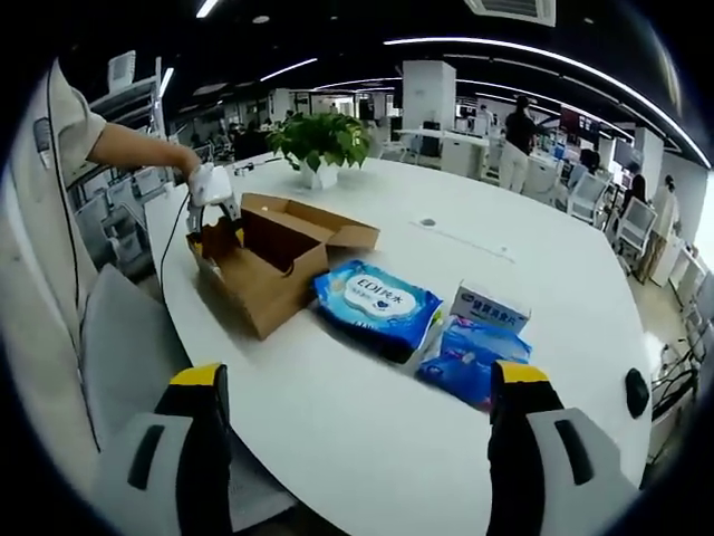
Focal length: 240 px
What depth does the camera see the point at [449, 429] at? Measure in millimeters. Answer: 206
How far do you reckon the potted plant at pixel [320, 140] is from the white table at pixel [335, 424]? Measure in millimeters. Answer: 765
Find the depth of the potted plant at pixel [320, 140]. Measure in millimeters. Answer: 695
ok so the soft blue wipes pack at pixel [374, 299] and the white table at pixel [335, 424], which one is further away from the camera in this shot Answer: soft blue wipes pack
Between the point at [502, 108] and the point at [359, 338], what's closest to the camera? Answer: point at [359, 338]
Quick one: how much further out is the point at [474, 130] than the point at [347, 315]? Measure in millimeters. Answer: 3880
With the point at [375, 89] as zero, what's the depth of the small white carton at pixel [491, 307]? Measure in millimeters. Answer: -4692
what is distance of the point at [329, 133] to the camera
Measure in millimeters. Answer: 693
